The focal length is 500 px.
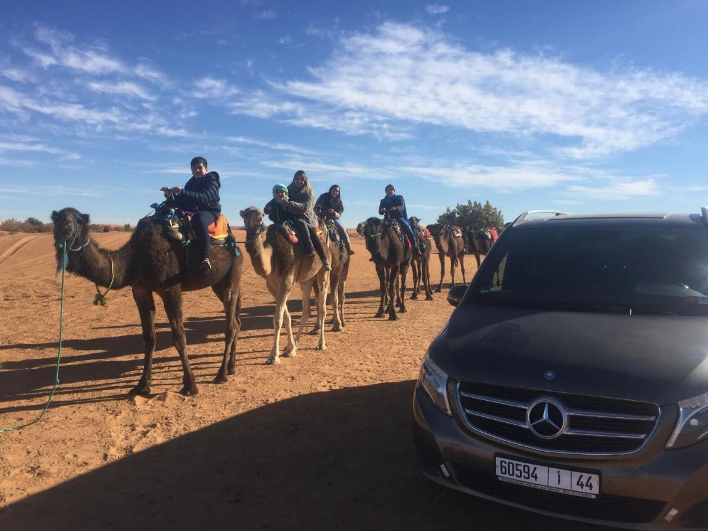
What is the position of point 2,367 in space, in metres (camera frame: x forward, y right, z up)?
(7.68, -5.42, -1.57)

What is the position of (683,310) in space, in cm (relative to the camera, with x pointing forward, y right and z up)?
(366, 240, -33)

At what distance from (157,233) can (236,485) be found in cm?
356

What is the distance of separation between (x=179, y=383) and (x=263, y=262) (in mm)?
2116

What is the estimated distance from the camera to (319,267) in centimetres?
910

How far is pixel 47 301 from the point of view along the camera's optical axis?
14.1 meters

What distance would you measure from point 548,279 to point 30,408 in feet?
19.7

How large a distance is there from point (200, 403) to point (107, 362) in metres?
2.82

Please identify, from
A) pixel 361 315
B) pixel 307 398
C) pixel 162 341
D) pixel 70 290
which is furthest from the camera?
pixel 70 290

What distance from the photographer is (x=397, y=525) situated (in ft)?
11.4

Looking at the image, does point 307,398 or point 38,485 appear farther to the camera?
point 307,398

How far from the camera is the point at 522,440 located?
3.01 meters

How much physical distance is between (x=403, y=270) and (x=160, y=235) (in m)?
8.45

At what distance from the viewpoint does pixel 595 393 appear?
2.89 meters

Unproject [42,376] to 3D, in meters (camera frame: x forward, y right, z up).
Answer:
(7.26, -4.54, -1.62)

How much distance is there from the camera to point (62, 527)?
3504 millimetres

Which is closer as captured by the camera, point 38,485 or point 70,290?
point 38,485

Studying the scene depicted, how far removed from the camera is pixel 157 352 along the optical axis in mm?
8668

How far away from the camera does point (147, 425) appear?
5.38 meters

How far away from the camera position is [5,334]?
989cm

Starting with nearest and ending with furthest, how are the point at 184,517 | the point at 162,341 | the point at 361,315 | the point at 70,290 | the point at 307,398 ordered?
the point at 184,517
the point at 307,398
the point at 162,341
the point at 361,315
the point at 70,290

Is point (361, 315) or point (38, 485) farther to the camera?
point (361, 315)

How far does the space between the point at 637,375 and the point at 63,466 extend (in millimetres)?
4689
